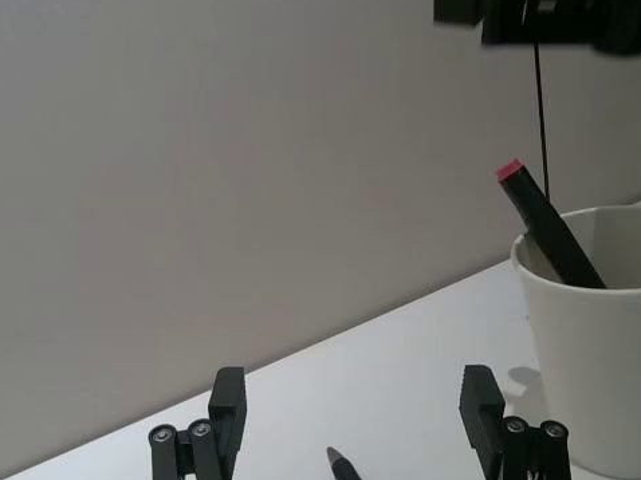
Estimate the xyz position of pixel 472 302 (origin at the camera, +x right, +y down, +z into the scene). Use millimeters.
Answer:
(127, 52, 434)

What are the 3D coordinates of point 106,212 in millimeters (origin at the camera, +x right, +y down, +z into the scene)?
(-141, -18, 353)

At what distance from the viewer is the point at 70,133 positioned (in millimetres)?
333

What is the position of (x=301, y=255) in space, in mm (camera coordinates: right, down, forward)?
(-15, 12, 414)

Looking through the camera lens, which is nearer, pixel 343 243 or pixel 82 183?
pixel 82 183

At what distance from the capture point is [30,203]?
0.335 meters

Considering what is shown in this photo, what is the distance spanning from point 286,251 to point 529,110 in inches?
9.55

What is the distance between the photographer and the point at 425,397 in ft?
1.122

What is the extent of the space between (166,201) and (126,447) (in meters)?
0.178

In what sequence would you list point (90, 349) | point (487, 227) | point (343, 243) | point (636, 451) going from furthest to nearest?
point (487, 227)
point (343, 243)
point (90, 349)
point (636, 451)

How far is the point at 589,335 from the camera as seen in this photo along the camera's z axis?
0.215 m

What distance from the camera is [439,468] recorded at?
0.284 meters

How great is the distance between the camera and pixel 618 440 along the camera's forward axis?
0.780 ft

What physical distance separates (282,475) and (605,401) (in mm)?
186

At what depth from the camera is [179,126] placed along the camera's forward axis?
0.356 meters

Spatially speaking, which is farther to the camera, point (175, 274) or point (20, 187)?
point (175, 274)

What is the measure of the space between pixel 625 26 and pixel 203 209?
278mm

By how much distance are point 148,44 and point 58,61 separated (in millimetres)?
53

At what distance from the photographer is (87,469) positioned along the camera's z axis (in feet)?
1.180

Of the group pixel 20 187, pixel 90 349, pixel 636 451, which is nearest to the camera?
pixel 636 451

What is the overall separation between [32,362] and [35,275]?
0.208 feet

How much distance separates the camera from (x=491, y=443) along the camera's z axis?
14.2 centimetres

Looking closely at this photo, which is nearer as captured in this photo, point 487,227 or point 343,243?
point 343,243
